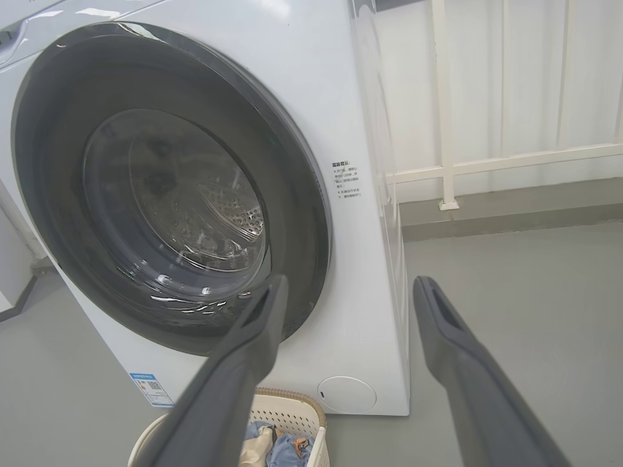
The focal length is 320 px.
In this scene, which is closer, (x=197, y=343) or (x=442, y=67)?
(x=197, y=343)

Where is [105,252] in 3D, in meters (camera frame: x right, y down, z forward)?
(-0.323, 0.031, 0.527)

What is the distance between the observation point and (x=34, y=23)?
38.6cm

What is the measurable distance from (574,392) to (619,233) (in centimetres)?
62.6

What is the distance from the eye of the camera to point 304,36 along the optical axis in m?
0.31

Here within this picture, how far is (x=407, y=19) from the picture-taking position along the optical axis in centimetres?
88.9

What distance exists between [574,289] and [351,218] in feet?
2.30

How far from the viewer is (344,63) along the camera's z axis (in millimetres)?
314

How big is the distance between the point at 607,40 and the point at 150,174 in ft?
3.86

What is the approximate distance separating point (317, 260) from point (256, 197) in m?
0.13

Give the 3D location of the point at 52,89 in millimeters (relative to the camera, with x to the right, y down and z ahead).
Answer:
(-310, -172, 395)

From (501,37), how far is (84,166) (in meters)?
1.06

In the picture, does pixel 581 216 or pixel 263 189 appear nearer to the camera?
pixel 263 189

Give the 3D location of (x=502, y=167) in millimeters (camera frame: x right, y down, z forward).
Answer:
(640, -220, 1008)

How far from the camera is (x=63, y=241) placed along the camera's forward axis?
1.689 feet

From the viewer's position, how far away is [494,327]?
689 millimetres

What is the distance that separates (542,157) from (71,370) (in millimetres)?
1551

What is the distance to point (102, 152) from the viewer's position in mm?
469

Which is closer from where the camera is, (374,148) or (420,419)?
(374,148)

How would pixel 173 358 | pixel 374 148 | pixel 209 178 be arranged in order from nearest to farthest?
pixel 374 148, pixel 209 178, pixel 173 358

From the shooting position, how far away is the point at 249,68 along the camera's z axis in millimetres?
342

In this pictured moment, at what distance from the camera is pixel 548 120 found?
92.2 cm

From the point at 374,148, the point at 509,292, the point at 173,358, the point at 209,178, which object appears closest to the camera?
the point at 374,148
